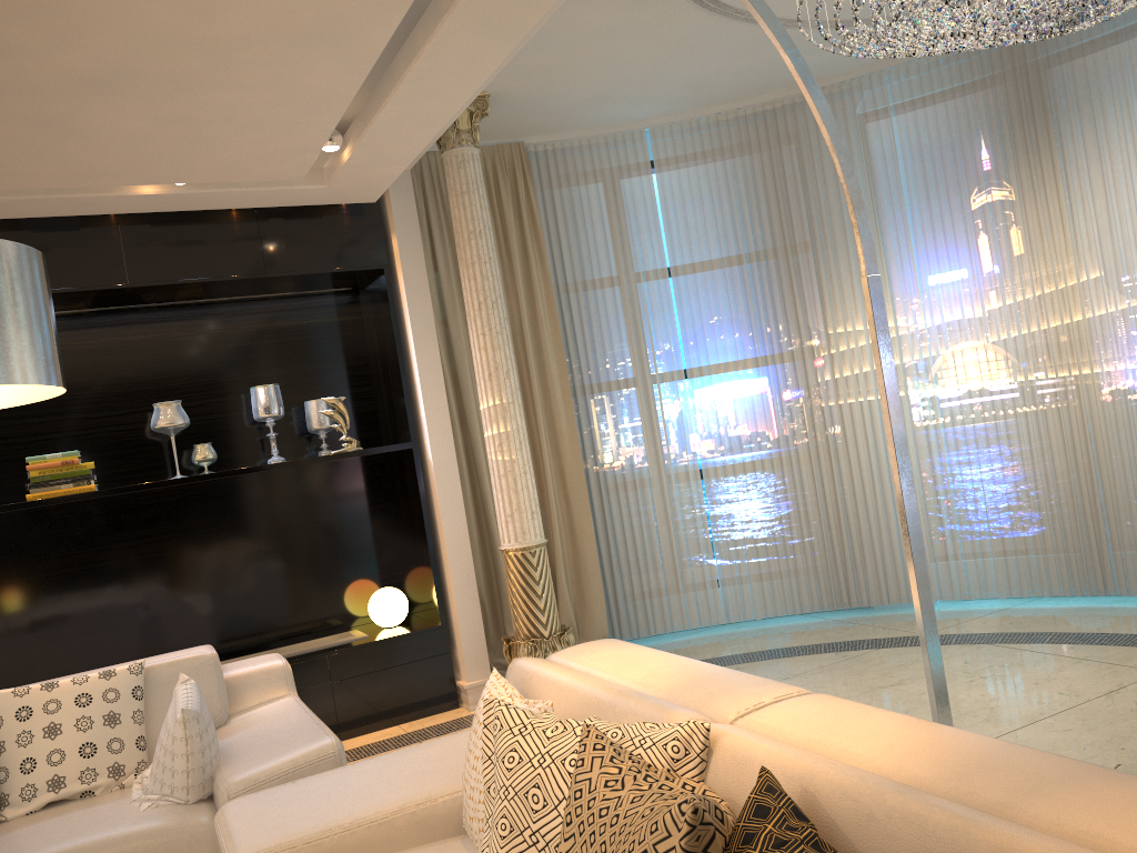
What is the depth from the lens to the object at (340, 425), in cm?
507.2
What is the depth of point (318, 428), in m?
5.20
